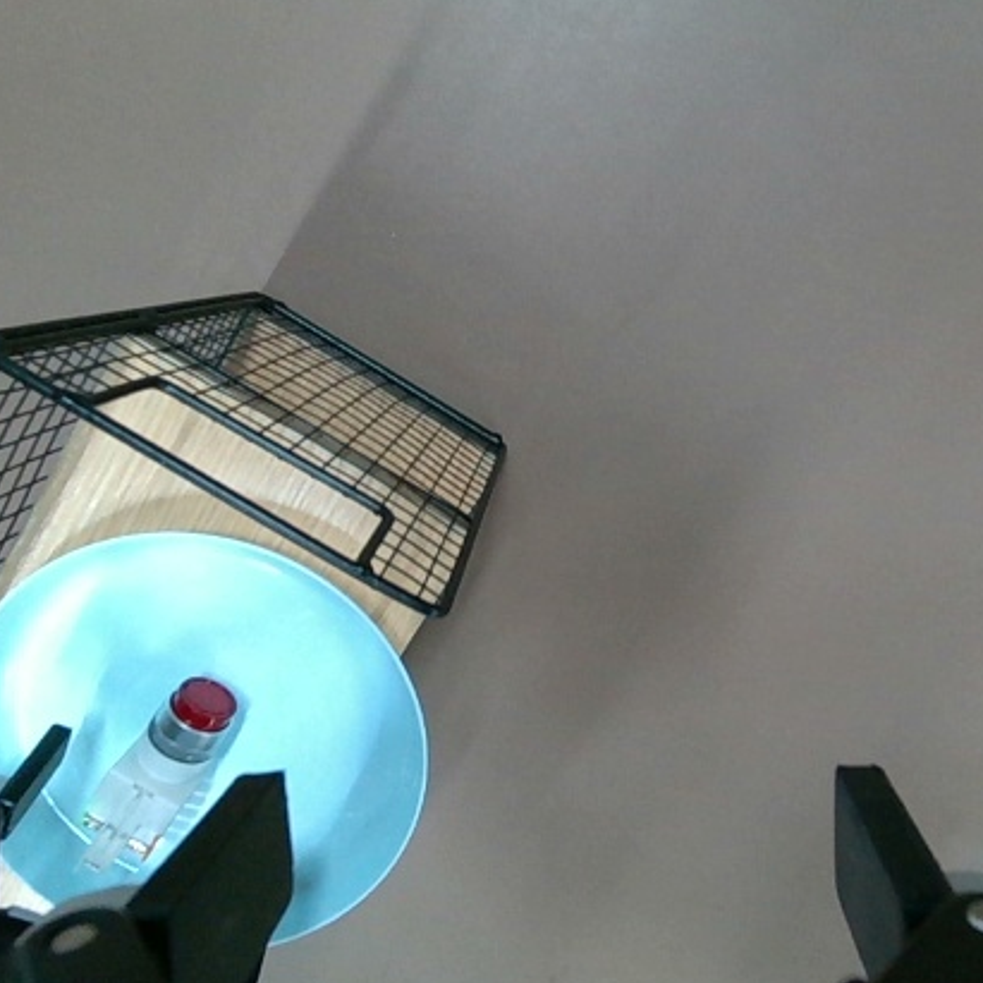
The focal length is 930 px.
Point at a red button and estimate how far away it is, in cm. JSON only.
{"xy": [204, 706], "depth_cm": 36.2}
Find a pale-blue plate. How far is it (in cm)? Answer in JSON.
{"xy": [135, 615], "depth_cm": 36.0}
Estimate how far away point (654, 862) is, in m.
0.589
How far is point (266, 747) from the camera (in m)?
0.375
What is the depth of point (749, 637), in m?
0.556
